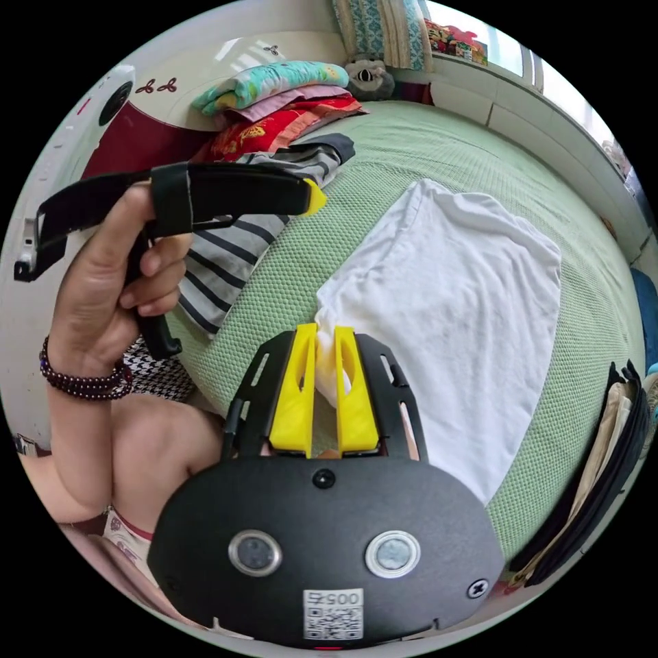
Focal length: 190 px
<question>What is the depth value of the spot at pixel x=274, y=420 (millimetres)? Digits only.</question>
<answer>67</answer>
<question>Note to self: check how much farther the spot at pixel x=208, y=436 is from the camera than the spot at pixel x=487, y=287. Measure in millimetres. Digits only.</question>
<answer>57</answer>
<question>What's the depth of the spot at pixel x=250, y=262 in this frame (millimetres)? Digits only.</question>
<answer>245</answer>
